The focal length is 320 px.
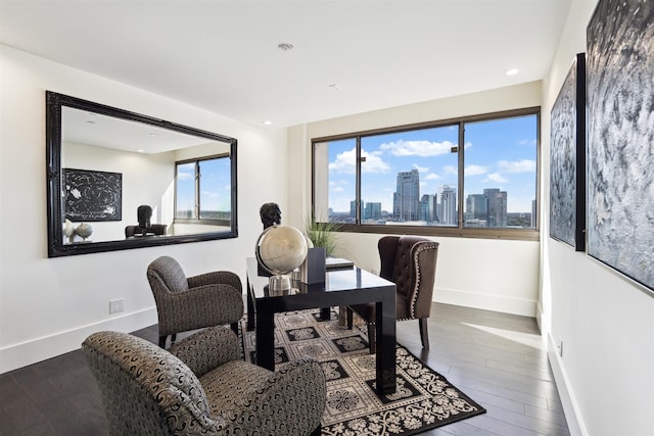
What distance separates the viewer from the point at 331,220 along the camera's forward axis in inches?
206

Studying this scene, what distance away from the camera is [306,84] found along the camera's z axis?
3213 millimetres

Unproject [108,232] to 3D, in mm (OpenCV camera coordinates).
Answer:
(-2051, 134, 3053)

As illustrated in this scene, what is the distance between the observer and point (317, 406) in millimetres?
1292

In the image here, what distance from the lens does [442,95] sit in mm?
3582

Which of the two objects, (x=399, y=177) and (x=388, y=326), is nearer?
(x=388, y=326)

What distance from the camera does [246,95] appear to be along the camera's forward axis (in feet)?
11.5

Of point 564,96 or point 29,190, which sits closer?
point 564,96

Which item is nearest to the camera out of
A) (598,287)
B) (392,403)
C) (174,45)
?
(598,287)

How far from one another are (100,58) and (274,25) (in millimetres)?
1545

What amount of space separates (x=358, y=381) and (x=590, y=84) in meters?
2.11

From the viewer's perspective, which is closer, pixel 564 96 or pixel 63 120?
pixel 564 96

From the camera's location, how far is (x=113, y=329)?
304cm

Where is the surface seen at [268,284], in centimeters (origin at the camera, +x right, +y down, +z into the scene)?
(-37, 42, 206)

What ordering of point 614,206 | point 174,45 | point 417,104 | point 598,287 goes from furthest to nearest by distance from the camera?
1. point 417,104
2. point 174,45
3. point 598,287
4. point 614,206

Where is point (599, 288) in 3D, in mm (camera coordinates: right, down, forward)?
(1165, 302, 1390)

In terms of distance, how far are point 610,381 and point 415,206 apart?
3.29 metres

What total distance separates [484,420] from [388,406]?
0.53 m

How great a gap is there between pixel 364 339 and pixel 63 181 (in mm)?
2920

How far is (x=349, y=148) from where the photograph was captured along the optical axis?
5039 millimetres

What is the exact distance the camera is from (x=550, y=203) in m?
2.57

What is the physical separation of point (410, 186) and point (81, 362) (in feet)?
13.0

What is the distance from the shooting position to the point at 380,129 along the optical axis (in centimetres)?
465
